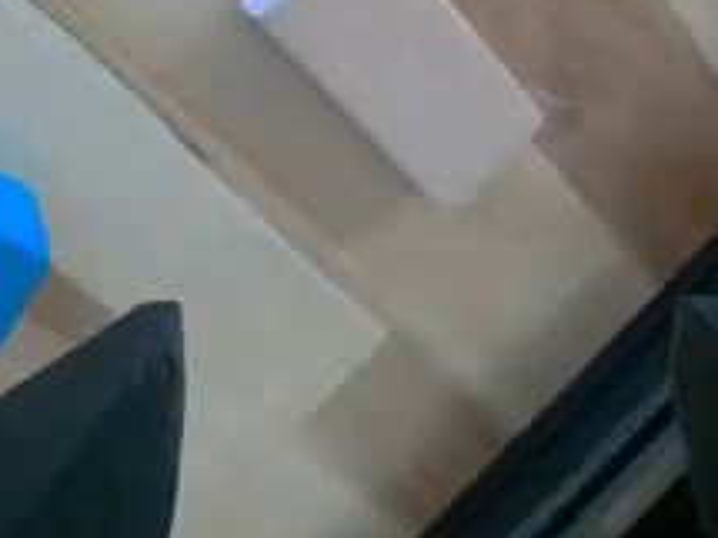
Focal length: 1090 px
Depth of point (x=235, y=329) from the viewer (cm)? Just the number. 24.0
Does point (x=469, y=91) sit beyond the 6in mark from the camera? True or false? true
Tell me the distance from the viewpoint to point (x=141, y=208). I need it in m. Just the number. 0.219
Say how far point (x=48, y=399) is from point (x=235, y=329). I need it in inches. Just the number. 6.1
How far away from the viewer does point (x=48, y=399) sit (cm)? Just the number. 8.4
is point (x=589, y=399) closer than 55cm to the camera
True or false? true
